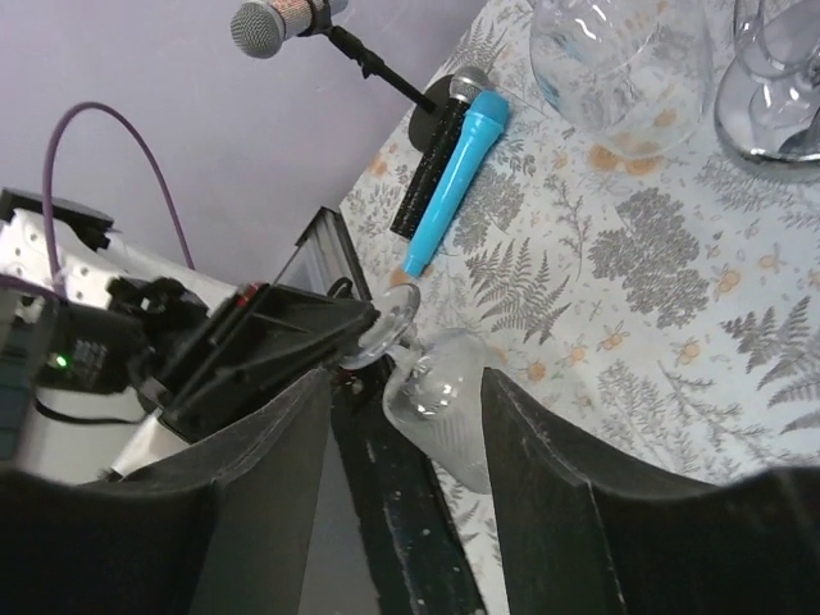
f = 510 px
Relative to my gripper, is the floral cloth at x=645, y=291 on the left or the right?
Right.
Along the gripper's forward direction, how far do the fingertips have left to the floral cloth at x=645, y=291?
0.198 meters.
